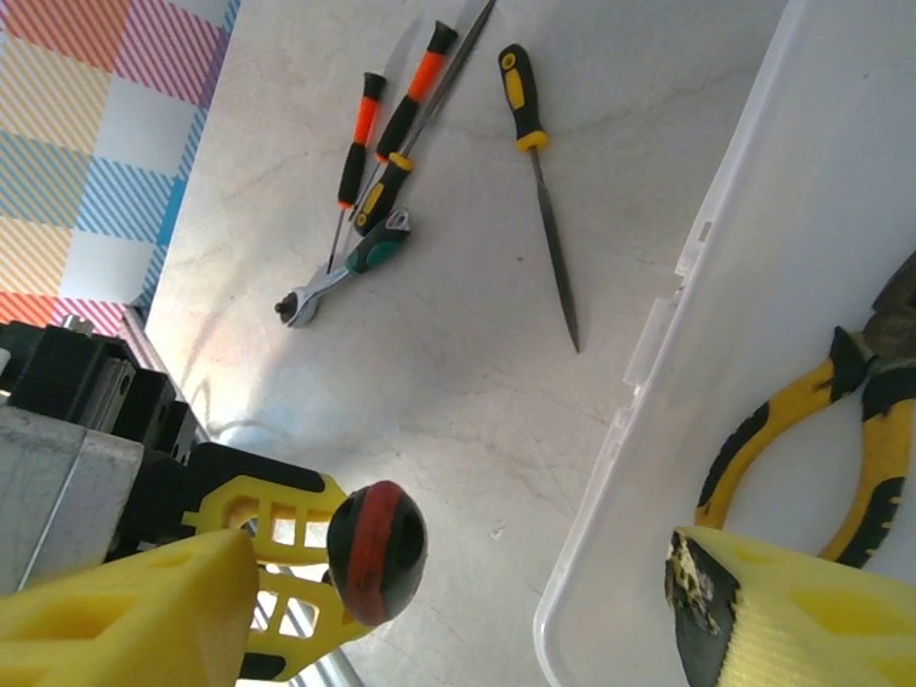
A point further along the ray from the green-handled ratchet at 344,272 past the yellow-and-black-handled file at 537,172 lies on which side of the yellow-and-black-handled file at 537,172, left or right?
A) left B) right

B)

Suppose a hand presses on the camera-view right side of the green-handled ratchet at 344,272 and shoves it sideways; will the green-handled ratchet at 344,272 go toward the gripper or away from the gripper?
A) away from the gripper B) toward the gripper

A)

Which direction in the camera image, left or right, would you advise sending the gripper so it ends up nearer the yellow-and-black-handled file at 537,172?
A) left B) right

B)

